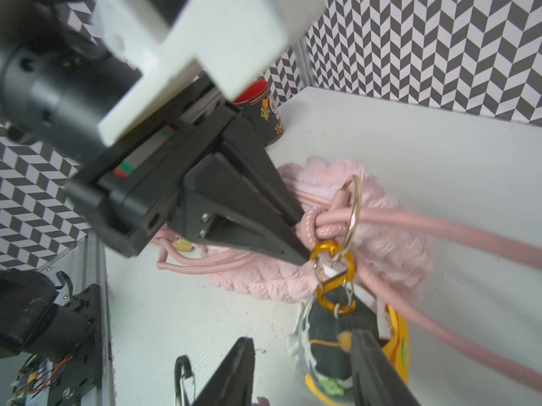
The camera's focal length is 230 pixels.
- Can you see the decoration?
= yes
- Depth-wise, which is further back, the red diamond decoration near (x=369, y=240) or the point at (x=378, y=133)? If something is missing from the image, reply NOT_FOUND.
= NOT_FOUND
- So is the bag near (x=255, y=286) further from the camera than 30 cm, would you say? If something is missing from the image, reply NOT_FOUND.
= no
